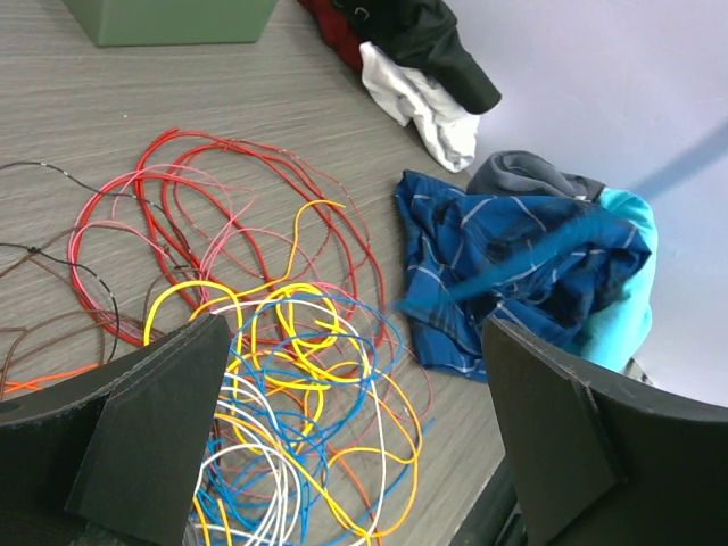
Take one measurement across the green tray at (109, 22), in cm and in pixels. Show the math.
Actual size ~ 18.5 cm
Opposite edges: (79, 23), (265, 23)
Apparent size = 265 - 79 = 186 px
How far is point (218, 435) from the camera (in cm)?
28.6
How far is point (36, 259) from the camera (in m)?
0.280
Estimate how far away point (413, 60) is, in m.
0.526
